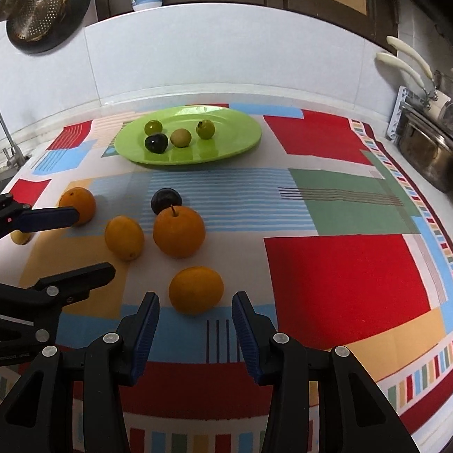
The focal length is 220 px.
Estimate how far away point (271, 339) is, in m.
0.07
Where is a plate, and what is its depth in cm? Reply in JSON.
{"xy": [237, 132], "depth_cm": 28.4}
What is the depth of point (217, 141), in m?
0.28
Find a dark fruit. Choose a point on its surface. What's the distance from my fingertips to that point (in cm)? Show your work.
Where the fingertips would meet: pixel (197, 298), depth: about 12.9 cm
Dark fruit: pixel (166, 197), depth: about 18.4 cm
Forward = object depth - fingertip depth = 18.4 - 12.9 = 5.5 cm
Right of the fingertips: about -2.7 cm
Down from the fingertips: about -7.4 cm
Straight-line distance = sqrt(forward^2 + right^2 + down^2) = sqrt(5.5^2 + (-2.7)^2 + (-7.4)^2) = 9.6 cm
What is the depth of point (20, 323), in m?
0.07
